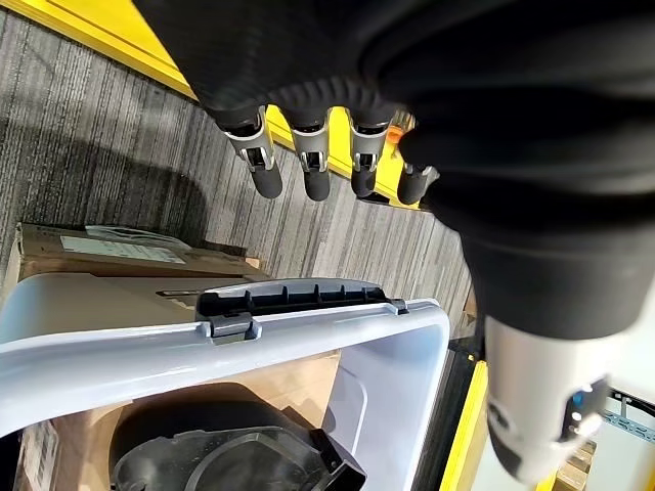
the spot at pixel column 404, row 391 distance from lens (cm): 35.8
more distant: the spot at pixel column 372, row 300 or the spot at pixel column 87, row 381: spot at pixel column 372, row 300
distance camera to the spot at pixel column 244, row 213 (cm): 58.5
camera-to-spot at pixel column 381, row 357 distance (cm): 37.3
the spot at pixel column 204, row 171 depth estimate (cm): 51.4
